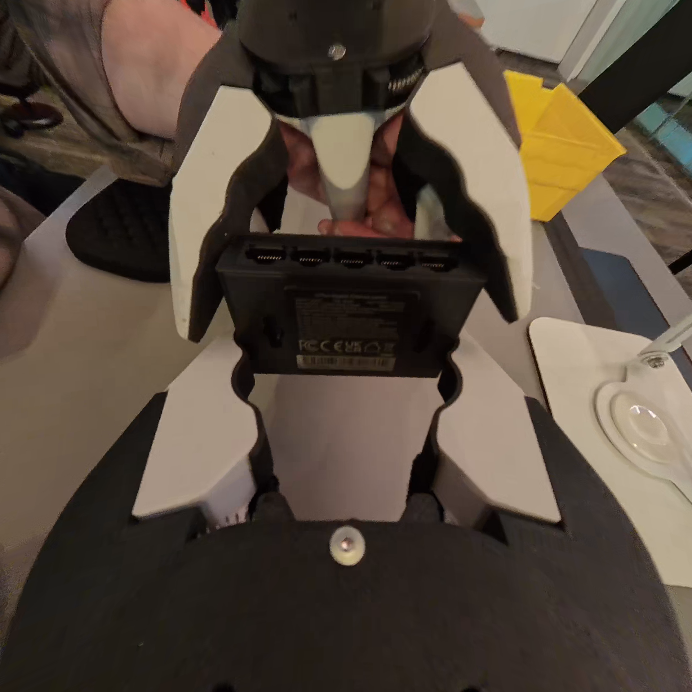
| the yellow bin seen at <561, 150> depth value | 33.6 cm |
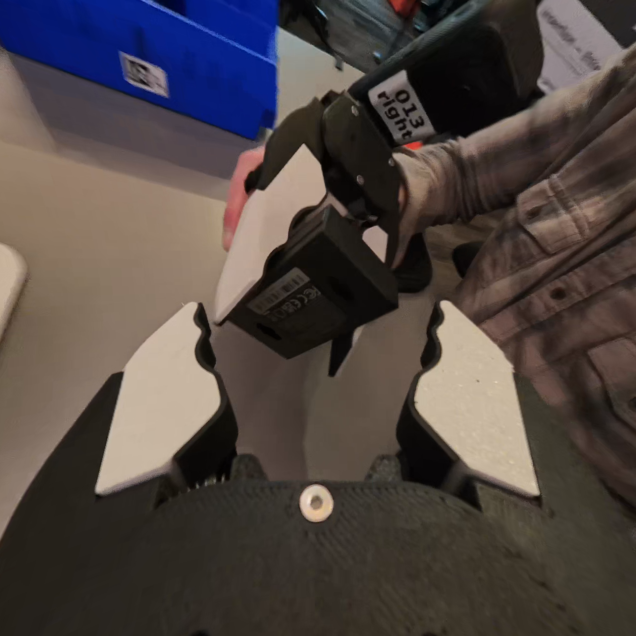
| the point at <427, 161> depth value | 35.1 cm |
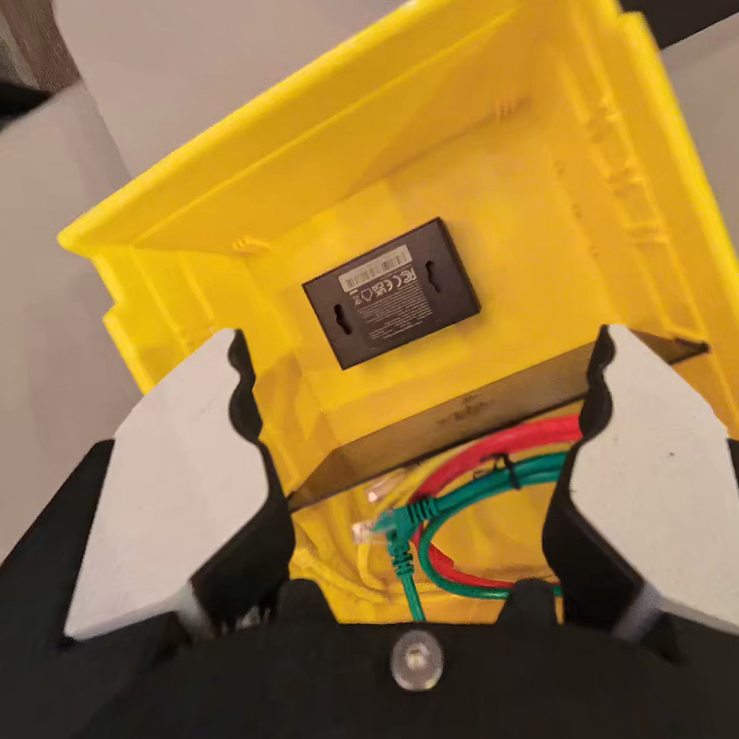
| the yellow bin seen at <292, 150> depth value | 18.0 cm |
